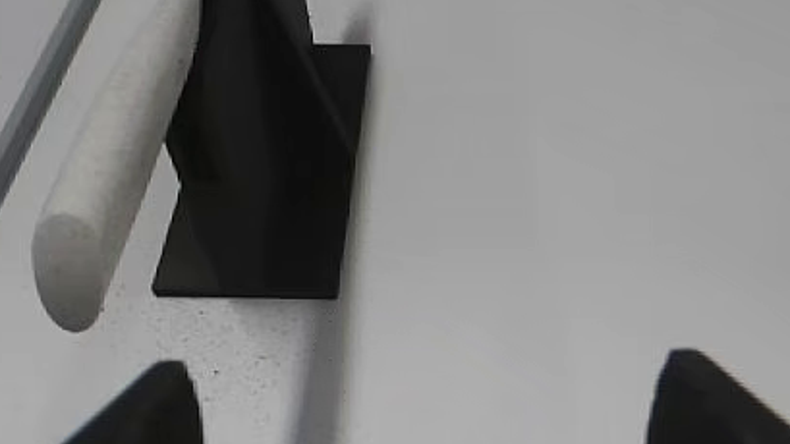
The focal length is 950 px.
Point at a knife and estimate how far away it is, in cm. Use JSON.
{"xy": [126, 136], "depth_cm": 25.0}
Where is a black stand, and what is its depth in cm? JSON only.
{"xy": [273, 97], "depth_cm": 39.0}
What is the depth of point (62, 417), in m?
0.363
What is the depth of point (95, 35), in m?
0.505
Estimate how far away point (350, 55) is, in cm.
48.1
